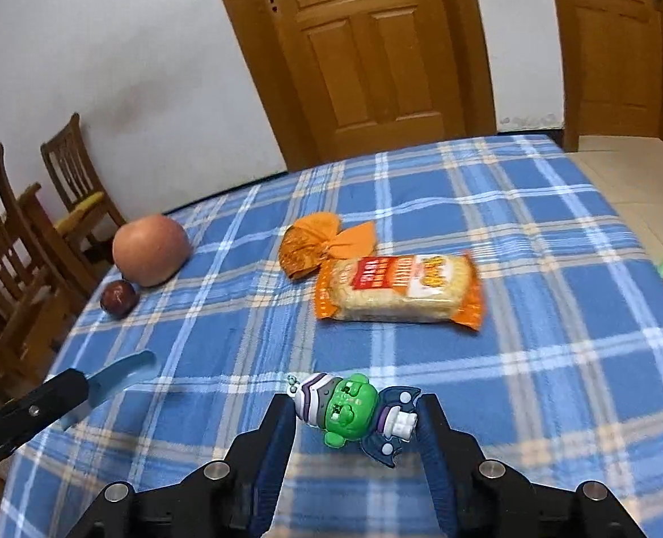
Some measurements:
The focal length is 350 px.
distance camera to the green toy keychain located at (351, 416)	10.5 centimeters
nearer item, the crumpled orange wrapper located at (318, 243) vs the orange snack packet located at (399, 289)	the orange snack packet
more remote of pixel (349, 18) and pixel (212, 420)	pixel (349, 18)
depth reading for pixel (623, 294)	14.8 centimeters
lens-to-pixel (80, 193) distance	155.4 centimeters
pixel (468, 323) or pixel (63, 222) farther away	pixel (63, 222)
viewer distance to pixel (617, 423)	10.4 centimeters
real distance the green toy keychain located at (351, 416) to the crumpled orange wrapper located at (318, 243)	15.1 centimeters
